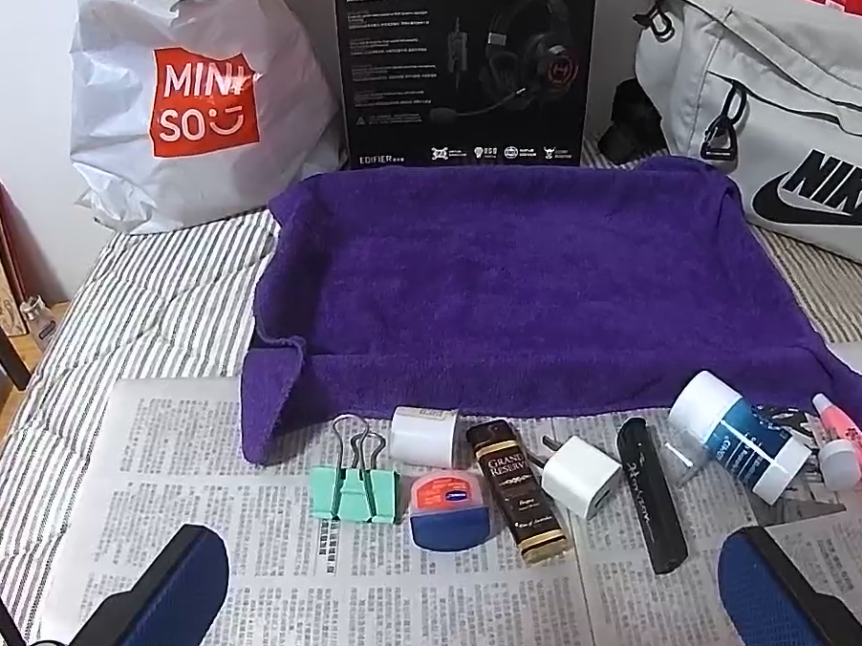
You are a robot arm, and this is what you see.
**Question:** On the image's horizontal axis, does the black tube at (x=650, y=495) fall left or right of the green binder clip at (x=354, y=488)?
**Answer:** Right

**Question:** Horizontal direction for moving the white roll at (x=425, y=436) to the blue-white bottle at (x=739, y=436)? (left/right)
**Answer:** Right

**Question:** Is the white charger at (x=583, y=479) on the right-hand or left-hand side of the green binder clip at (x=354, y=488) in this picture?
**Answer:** Right

